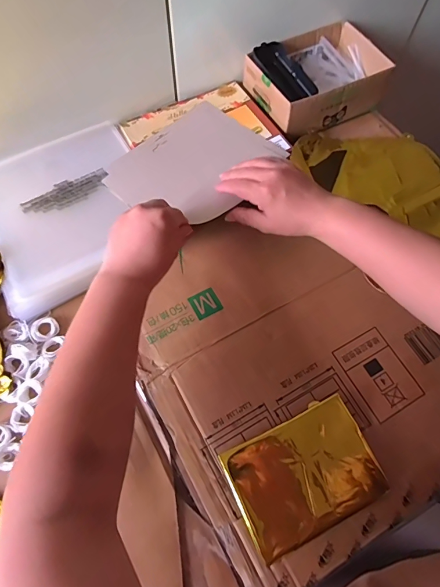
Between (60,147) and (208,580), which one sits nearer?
(208,580)

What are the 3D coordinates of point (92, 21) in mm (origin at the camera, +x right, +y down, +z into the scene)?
(-197, -419, 589)

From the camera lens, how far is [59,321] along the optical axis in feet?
1.486

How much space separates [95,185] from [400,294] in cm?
39.9

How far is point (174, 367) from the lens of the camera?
0.434m

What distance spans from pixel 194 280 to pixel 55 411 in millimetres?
256

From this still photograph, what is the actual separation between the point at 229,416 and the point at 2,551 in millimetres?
242

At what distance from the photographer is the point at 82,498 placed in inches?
9.43

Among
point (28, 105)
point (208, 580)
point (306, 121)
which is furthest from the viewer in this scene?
point (28, 105)

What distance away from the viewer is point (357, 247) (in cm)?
41.1

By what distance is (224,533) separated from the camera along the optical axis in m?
0.374

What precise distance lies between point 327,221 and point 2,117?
0.531 m

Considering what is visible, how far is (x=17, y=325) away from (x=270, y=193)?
33.0 centimetres

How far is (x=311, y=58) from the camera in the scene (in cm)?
61.0

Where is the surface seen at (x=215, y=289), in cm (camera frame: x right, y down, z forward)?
(-0.6, -0.5, 47.6)

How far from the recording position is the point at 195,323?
0.457m

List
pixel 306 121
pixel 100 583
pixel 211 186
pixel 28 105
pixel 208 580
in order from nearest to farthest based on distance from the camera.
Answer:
pixel 100 583
pixel 208 580
pixel 211 186
pixel 306 121
pixel 28 105

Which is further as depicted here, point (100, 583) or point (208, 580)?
point (208, 580)

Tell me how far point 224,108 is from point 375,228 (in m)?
0.316

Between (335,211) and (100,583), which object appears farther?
(335,211)

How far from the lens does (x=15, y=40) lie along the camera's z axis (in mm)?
574

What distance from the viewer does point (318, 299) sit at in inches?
18.44

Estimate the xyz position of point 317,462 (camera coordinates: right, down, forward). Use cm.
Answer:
(10.1, 17.4, 39.2)
